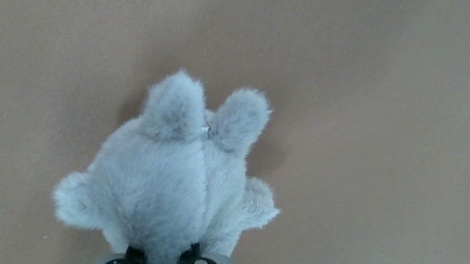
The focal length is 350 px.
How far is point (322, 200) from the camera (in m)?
0.221
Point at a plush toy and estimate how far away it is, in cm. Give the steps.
Position in the image: (165, 186)
Opposite edges: (119, 252), (265, 100)
Size in pixels = √((265 - 119)² + (252 - 100)²) = 211 px
Actual size ≈ 8.1 cm
Depth = focal length · actual size / size in pixels = 350 · 8.1 / 211 = 13.4 cm
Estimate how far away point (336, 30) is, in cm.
19.2
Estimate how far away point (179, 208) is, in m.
0.122
